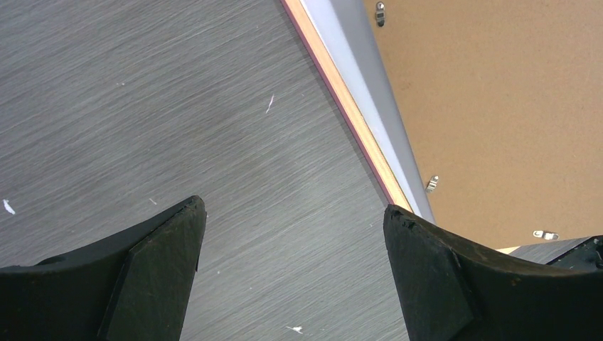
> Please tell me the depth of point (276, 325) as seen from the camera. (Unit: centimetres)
Approx. 39.8 centimetres
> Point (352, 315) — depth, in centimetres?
Approx. 40.8 centimetres
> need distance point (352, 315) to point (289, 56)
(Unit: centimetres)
Approx. 34.7 centimetres
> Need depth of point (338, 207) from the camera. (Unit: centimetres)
Approx. 39.9 centimetres
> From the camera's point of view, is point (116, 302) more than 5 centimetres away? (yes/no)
Yes
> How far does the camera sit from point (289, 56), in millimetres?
Approx. 383 millimetres
